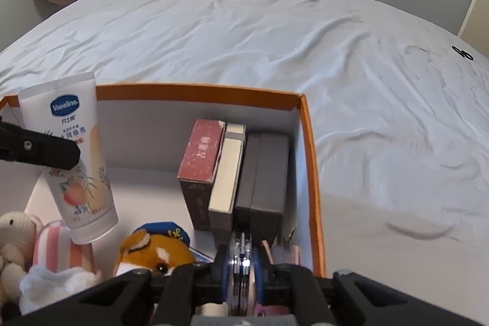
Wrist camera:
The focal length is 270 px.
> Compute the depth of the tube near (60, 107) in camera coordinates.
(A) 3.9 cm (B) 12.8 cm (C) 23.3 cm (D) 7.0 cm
B
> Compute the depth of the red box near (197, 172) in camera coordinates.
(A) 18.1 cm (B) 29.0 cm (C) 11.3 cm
A
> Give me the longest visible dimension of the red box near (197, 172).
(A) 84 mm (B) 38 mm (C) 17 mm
A
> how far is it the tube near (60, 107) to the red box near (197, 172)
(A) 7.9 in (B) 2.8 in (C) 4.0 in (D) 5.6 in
C
